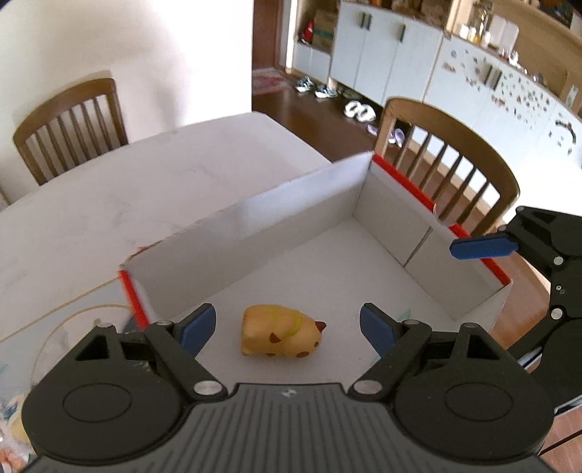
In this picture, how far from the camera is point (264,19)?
217.2 centimetres
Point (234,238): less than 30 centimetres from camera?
yes
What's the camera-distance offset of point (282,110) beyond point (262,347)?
189.6 centimetres
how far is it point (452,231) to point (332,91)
252.4 centimetres
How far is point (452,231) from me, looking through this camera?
23.2 centimetres
